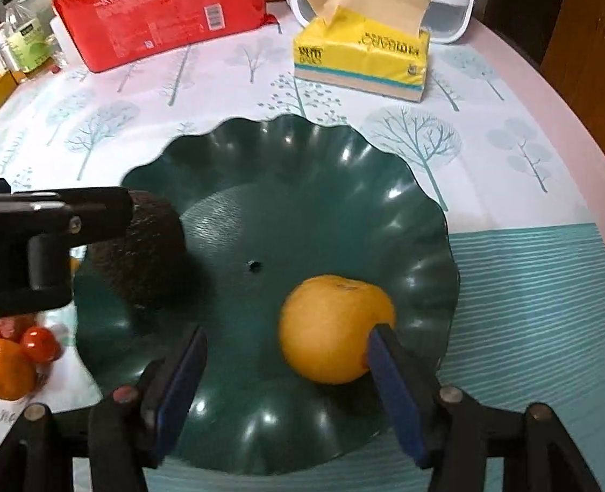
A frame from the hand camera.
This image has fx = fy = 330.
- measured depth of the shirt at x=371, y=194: Not in frame
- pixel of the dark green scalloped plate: x=285, y=137
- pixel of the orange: x=333, y=328
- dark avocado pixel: x=146, y=255
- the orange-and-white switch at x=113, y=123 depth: Not in frame
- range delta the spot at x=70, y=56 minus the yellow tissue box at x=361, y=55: 12.7 cm
